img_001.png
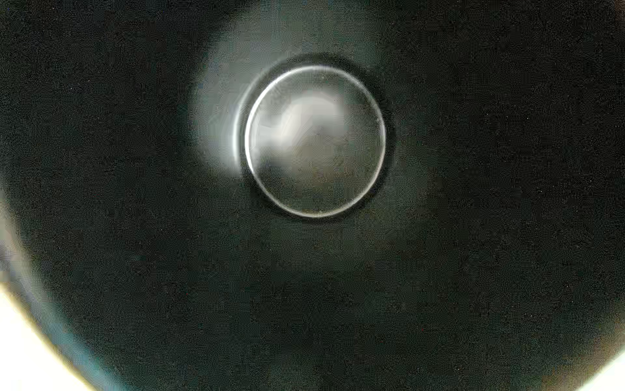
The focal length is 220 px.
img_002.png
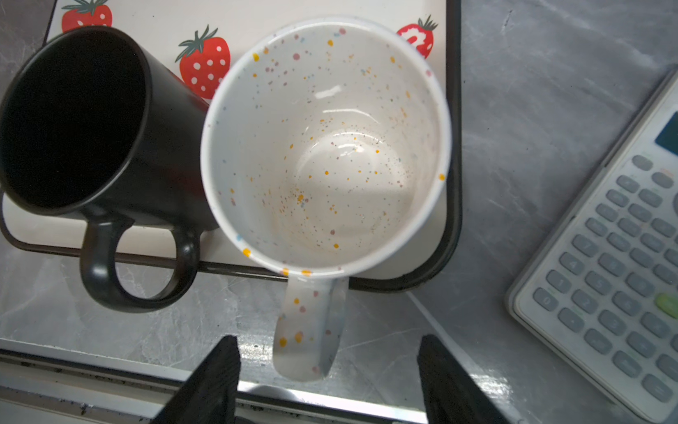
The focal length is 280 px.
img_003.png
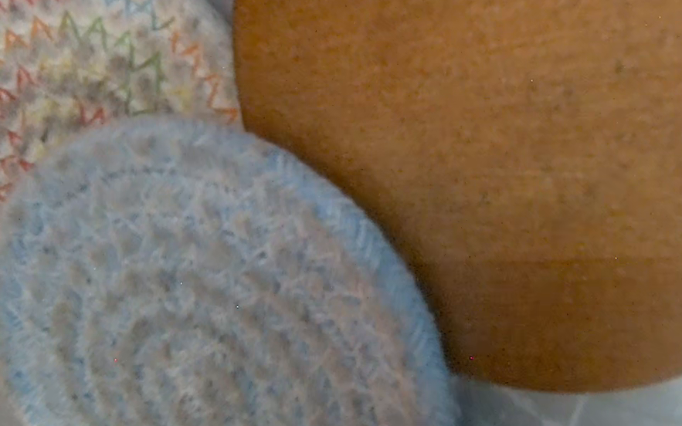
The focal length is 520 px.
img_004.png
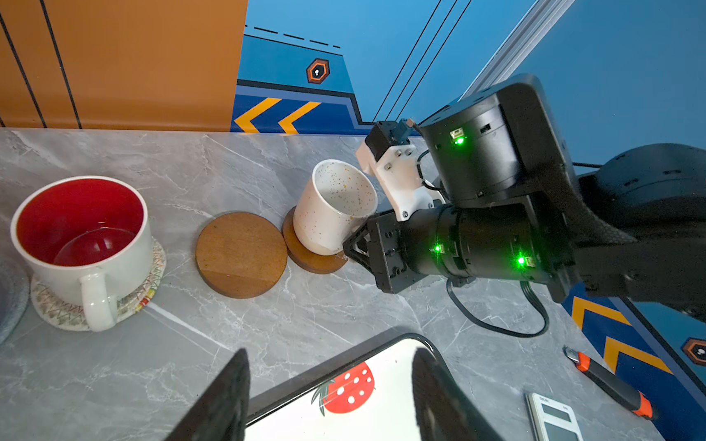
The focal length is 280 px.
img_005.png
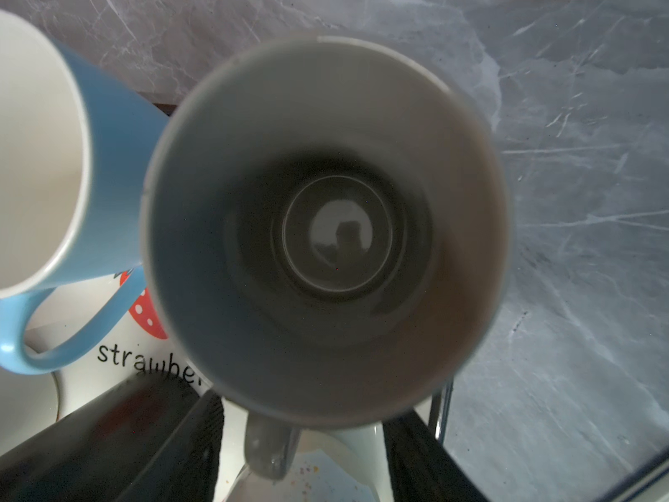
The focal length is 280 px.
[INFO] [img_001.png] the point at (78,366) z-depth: 5.5 cm
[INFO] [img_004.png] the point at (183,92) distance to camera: 38.4 cm
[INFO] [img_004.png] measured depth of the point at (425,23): 49.8 cm
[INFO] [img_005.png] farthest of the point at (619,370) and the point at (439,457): the point at (619,370)
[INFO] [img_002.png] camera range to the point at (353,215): 17.7 cm
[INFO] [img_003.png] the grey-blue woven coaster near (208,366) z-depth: 10.6 cm
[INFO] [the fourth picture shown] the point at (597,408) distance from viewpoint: 48.8 cm
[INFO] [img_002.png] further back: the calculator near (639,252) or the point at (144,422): the point at (144,422)
